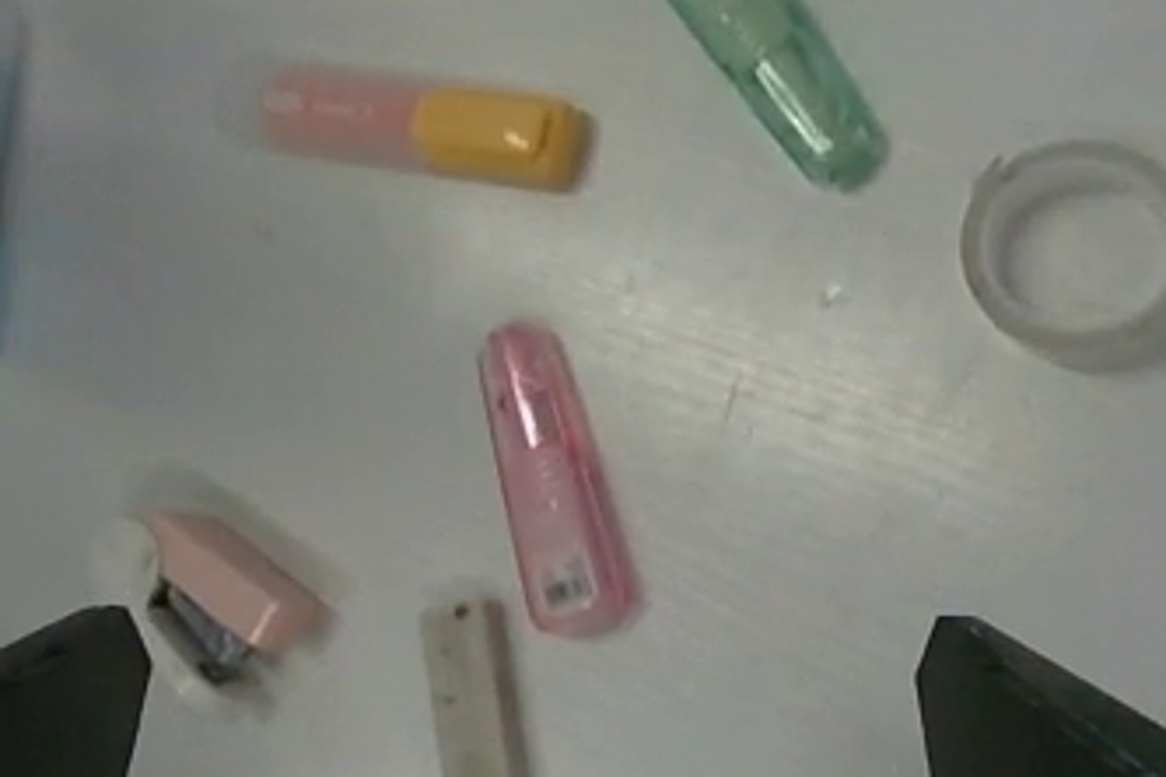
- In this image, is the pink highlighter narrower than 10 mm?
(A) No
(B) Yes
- (A) No
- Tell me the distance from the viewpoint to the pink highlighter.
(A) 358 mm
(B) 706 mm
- (A) 358 mm
